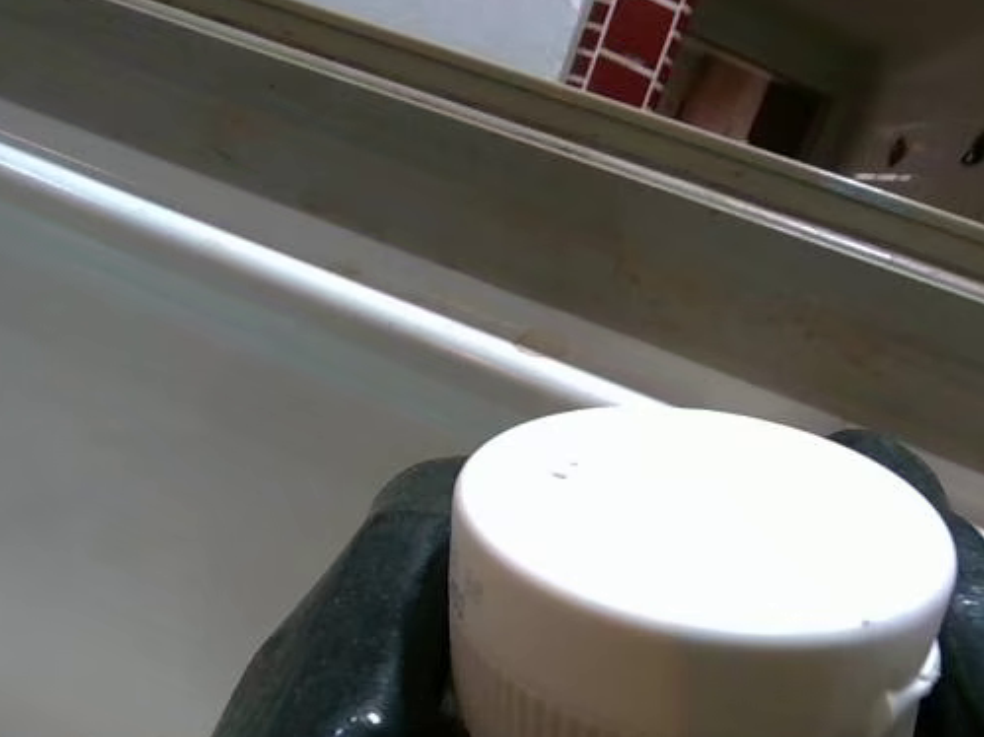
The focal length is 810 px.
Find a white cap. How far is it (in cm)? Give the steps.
Pixel: (699, 596)
Endpoints: (453, 606), (937, 660)
Apparent size = sqrt((937 - 453)^2 + (660 - 606)^2) = 487 px
True size ≈ 3.6 cm
Distance = focal length * true size / apparent size = 810 * 3.6 / 487 = 6.0 cm
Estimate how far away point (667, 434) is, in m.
0.07
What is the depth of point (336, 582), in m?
0.07
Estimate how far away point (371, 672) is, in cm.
6.0
